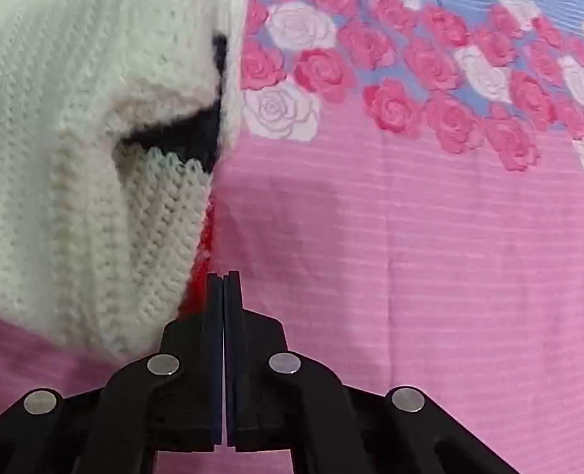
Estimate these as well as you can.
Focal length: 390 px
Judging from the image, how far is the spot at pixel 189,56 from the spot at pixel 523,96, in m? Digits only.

0.195

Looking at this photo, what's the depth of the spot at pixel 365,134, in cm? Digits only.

17.3

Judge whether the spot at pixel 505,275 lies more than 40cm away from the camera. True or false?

False

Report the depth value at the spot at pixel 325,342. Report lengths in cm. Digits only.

14.8

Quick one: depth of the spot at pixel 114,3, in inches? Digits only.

3.6

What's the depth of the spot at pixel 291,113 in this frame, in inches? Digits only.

6.7

